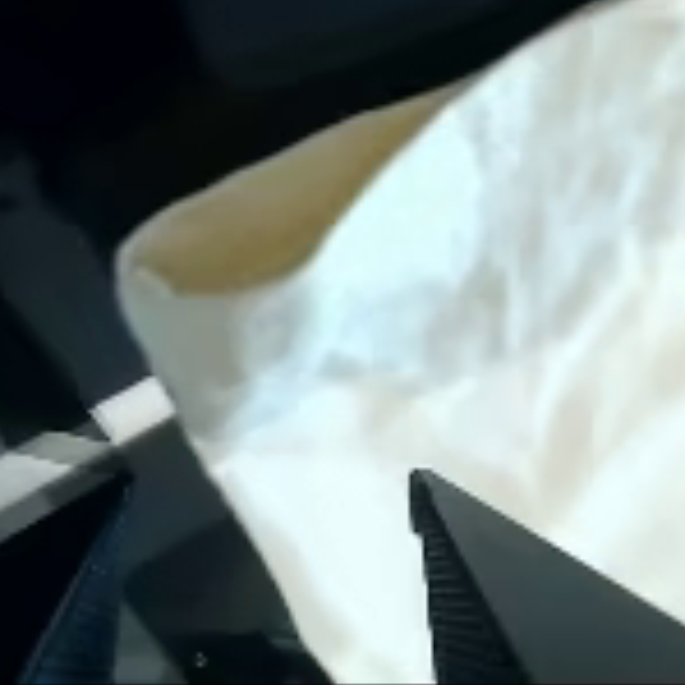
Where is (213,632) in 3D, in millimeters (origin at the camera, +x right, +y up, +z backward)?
(-25, -56, -212)

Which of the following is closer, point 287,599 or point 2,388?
point 2,388

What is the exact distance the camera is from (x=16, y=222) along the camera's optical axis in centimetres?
13.7

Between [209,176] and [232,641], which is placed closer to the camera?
[209,176]

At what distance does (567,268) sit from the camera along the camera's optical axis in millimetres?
190

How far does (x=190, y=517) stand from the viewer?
188 millimetres

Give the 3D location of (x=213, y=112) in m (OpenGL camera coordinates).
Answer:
(-0.016, 0.030, -0.140)

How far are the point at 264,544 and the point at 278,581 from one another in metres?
0.012

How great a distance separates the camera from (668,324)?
0.704 feet

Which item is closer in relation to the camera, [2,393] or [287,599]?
[2,393]

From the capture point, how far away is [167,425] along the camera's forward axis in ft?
0.564

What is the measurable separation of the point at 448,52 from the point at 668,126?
47mm

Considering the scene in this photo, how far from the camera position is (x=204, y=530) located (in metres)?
0.192

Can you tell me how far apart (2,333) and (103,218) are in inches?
0.84

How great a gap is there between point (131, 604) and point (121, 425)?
0.044 metres

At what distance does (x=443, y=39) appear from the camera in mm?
149

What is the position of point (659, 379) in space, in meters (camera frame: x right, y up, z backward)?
(0.062, -0.007, -0.223)

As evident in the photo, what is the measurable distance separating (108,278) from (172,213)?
1.3 centimetres

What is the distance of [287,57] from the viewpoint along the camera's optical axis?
5.53 inches

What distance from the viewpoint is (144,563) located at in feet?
0.623
